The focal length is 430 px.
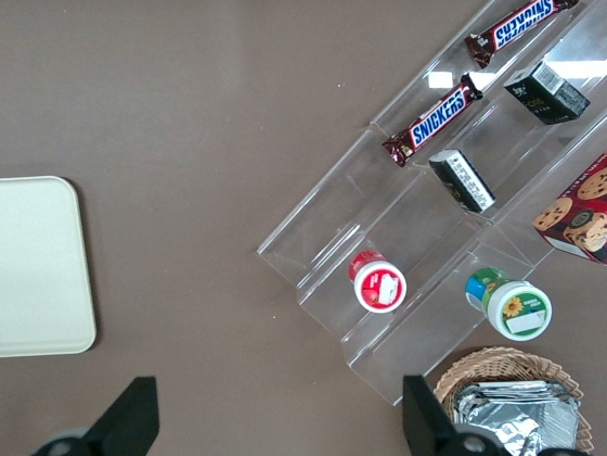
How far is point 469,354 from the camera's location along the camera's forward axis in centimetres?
62.7

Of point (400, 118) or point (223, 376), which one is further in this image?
point (223, 376)

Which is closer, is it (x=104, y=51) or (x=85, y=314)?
(x=104, y=51)

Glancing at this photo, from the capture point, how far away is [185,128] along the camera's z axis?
592 mm

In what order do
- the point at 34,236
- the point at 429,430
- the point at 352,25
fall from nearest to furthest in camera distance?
the point at 429,430 < the point at 352,25 < the point at 34,236

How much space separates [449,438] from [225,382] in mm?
593

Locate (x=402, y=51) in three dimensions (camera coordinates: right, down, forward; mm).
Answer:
(131, -233, 570)

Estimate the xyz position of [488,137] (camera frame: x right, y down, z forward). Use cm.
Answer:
(24.8, -12.1, 57.5)

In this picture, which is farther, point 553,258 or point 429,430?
point 553,258

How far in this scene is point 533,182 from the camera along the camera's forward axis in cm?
46.3

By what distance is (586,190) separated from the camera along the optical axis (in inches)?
16.79

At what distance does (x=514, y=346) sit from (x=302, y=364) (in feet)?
1.015

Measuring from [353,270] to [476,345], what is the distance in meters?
0.310

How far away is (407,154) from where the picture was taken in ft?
1.639

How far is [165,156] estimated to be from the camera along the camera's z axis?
0.599 m

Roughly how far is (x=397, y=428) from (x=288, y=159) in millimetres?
436

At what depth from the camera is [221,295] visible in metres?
0.626

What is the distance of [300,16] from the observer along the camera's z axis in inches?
22.27

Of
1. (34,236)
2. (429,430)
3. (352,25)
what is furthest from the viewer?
(34,236)

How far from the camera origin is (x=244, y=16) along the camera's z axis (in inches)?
22.41

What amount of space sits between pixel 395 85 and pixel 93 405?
643 mm

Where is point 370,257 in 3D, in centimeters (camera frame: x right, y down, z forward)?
(6.8, 3.1, 43.9)

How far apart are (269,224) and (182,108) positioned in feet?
0.644
